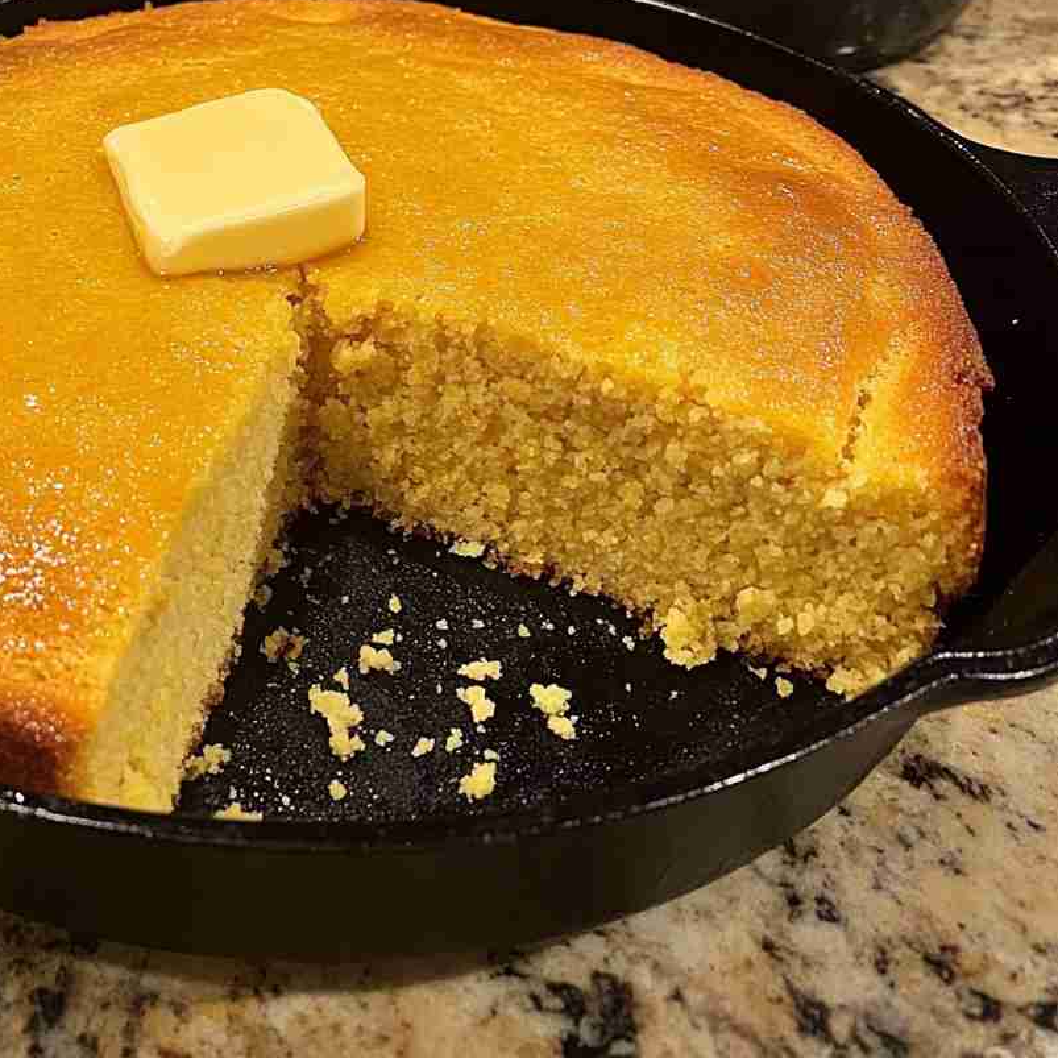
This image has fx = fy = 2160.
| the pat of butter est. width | 1.3 in |
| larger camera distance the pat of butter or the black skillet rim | The pat of butter |
